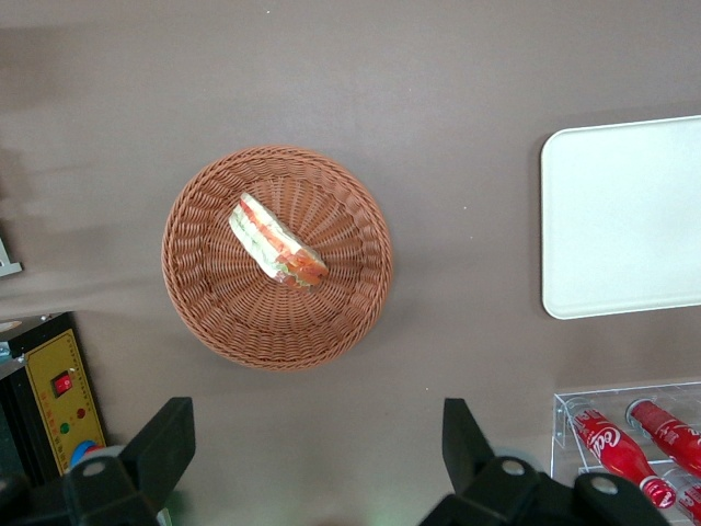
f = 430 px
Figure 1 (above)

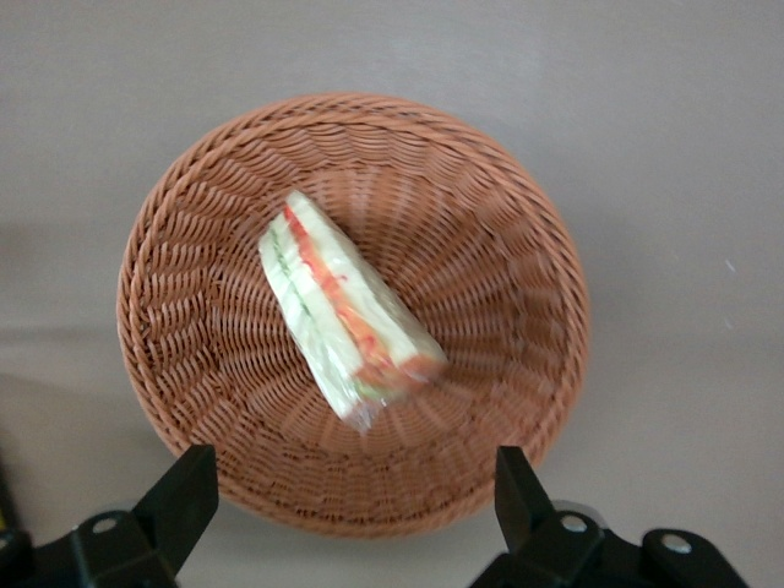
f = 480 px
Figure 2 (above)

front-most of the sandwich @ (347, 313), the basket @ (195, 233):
The sandwich
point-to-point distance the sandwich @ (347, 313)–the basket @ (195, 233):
13.0 cm
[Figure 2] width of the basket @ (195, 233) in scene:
28.9 cm
